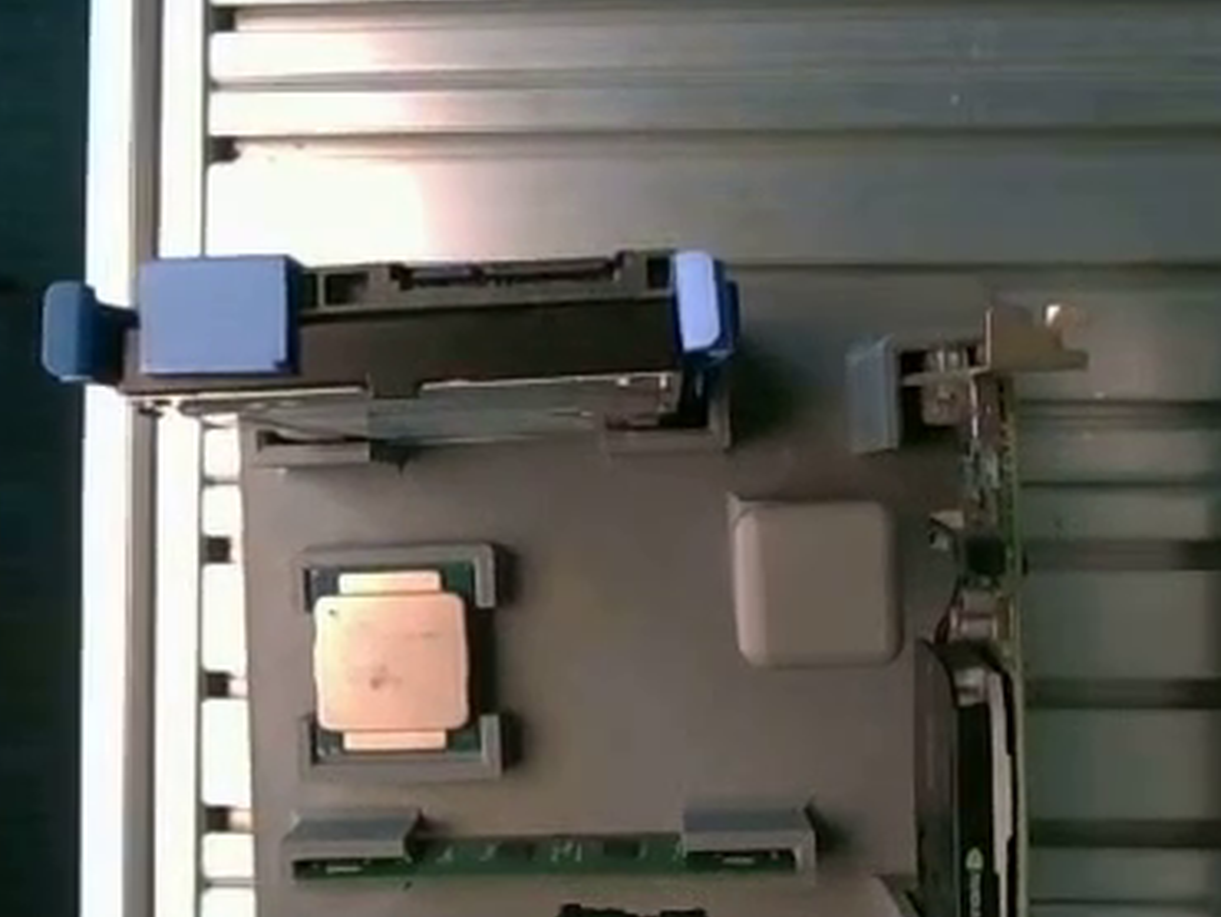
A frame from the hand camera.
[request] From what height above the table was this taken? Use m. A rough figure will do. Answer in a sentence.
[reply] The camera is at 0.38 metres.
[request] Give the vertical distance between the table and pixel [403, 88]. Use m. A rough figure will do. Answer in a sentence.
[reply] Its height is 0.00 metres.
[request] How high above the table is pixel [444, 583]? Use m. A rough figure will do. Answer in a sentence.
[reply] Its height is 0.02 metres.
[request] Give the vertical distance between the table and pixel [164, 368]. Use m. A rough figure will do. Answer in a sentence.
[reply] It's 0.16 metres up.
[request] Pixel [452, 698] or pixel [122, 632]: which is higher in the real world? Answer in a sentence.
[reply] It's pixel [452, 698].
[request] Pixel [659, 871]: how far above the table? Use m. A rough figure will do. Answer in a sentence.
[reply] It's 0.02 metres up.
